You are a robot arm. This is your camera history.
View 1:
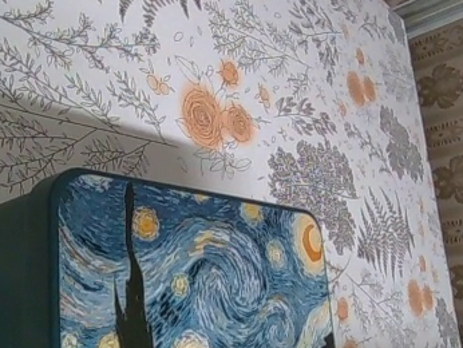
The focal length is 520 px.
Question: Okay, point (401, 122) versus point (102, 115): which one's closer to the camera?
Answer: Point (102, 115).

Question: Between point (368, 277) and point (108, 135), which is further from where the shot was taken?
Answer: Point (368, 277).

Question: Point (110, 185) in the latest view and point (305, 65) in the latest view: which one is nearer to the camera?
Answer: Point (110, 185) in the latest view.

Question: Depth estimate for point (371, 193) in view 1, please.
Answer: 21.9 inches.

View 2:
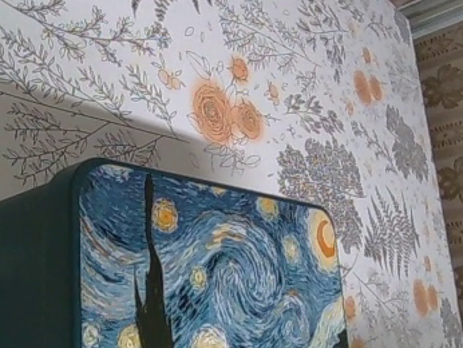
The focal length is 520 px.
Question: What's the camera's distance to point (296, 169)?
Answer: 16.9 inches.

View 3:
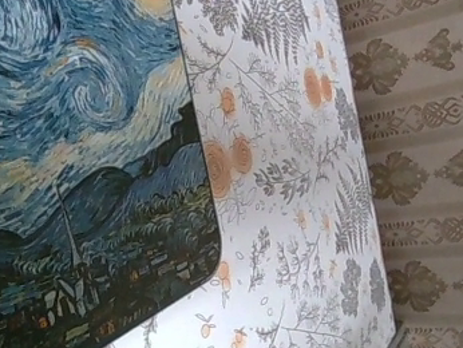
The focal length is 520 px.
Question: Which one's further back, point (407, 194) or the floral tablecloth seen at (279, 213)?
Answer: Point (407, 194).

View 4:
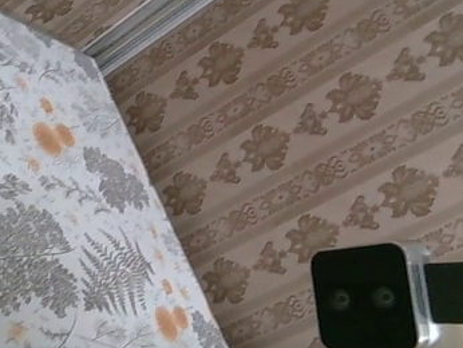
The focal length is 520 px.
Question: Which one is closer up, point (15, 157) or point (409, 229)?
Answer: Point (15, 157).

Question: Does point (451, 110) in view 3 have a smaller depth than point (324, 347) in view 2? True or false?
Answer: False.

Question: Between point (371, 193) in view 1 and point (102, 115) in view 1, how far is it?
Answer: 13.8 inches.

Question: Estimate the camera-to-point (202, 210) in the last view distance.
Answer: 29.8 inches.

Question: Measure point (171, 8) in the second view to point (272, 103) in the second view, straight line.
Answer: 4.6 inches.

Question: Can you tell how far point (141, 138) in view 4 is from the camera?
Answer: 31.5 inches.

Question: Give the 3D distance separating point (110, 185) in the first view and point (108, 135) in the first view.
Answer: 4.4 inches.

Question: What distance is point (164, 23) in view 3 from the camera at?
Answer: 7.2 inches.

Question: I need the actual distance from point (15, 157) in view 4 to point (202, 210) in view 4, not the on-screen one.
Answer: 13.2 inches.

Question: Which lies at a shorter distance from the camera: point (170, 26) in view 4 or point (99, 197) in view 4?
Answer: Point (99, 197) in view 4.

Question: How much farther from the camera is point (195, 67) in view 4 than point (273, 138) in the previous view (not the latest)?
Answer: 13.9 inches.

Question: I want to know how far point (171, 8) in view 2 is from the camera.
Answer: 13.6 inches.

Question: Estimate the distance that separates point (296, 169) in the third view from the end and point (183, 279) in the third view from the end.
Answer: 10.1 inches.

